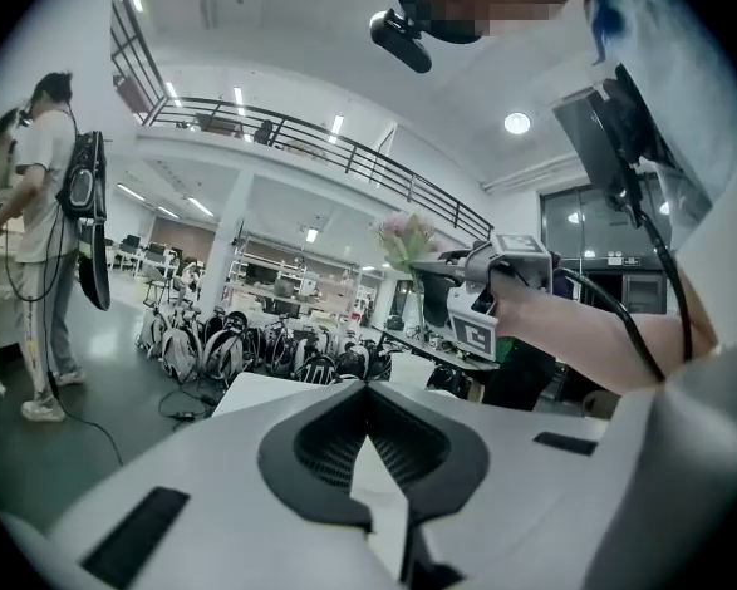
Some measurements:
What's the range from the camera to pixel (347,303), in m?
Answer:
2.927 metres.
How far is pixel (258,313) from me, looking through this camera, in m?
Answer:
2.809 metres.
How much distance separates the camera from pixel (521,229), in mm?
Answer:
3483 millimetres.
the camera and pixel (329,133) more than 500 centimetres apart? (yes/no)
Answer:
No.
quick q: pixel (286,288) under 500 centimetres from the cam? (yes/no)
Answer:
Yes.
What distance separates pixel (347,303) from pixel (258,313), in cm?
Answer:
148.0 centimetres.
